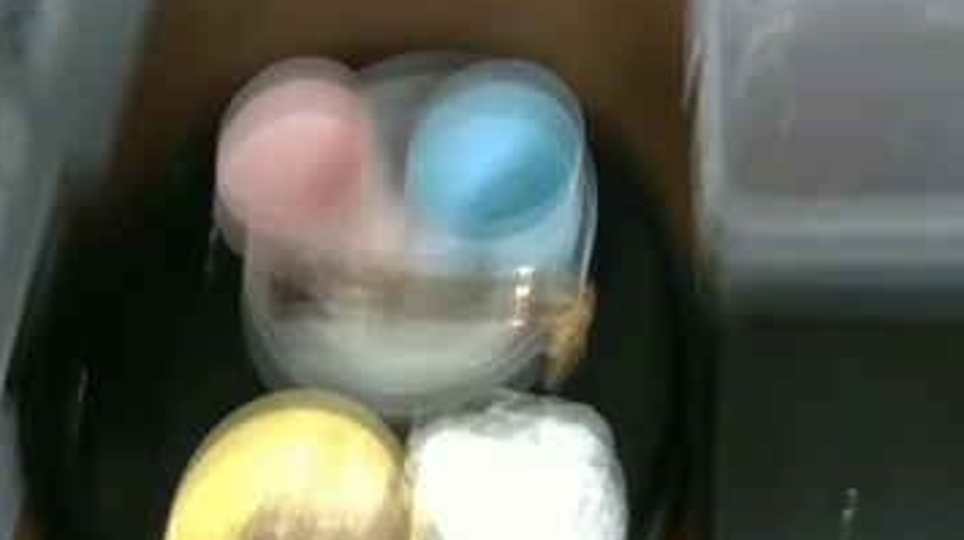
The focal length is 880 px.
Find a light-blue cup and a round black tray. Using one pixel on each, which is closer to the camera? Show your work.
Light-blue cup: at (495, 150), depth ≈ 40.0 cm
Round black tray: at (134, 362), depth ≈ 48.6 cm
Compare the depths: 40.0 < 48.6
Closer to the camera: light-blue cup
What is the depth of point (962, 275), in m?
0.378
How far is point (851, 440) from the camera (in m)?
0.402
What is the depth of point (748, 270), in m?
0.396
